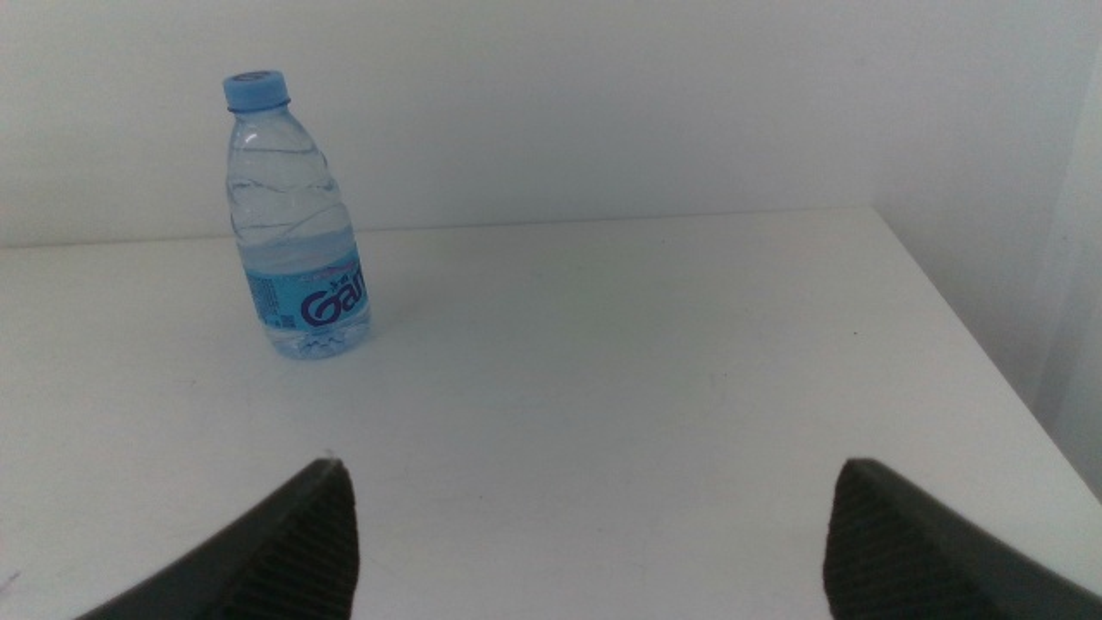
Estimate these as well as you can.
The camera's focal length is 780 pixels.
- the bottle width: 0.06 meters
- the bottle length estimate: 0.17 meters
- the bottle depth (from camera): 0.44 meters
